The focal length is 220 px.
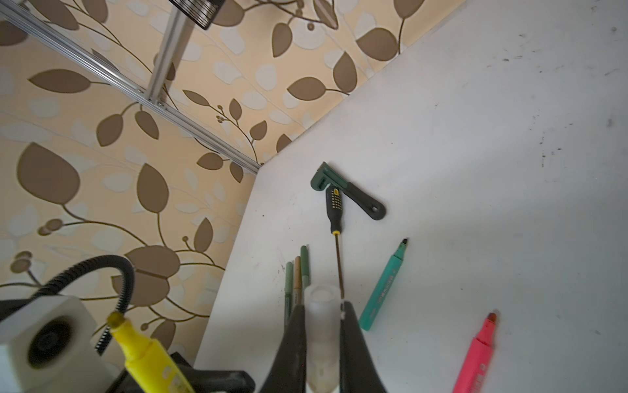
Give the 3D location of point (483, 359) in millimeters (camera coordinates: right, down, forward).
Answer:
(134, 131, 183)

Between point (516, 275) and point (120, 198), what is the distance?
856 mm

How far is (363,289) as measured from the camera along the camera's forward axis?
12.10 inches

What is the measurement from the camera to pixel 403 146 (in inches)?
14.73

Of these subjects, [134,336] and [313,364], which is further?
[134,336]

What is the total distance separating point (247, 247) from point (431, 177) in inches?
20.80

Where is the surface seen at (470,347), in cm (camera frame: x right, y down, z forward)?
(13.0, 12.9, 19.3)

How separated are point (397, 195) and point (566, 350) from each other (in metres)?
0.213

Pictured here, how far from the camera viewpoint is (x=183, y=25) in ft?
1.758

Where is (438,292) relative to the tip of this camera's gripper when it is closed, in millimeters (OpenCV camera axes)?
(127, 53, 144)

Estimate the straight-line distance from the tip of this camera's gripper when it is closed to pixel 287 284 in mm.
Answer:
349

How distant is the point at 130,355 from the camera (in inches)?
4.32

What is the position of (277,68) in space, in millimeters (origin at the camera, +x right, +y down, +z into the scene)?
(-122, -316, 609)

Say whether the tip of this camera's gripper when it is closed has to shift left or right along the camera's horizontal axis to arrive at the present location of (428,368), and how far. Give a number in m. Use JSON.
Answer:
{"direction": "right", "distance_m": 0.105}

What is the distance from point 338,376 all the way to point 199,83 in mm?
800

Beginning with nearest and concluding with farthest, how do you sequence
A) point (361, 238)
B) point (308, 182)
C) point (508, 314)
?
1. point (508, 314)
2. point (361, 238)
3. point (308, 182)

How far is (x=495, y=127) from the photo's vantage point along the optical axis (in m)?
0.275

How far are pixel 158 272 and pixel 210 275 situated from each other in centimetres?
14.2

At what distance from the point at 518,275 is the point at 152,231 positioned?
2.665 feet

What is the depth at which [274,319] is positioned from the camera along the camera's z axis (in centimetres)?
41.5

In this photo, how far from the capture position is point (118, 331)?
10.7 cm

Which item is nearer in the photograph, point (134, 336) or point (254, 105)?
point (134, 336)

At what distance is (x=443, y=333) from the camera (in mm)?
219

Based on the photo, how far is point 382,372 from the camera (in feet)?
0.799

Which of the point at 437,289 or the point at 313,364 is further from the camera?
the point at 437,289

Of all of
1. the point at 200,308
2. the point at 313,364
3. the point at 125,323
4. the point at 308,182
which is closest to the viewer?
the point at 313,364

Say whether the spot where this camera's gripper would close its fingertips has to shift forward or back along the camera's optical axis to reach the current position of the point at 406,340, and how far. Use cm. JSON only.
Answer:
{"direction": "forward", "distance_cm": 14.5}
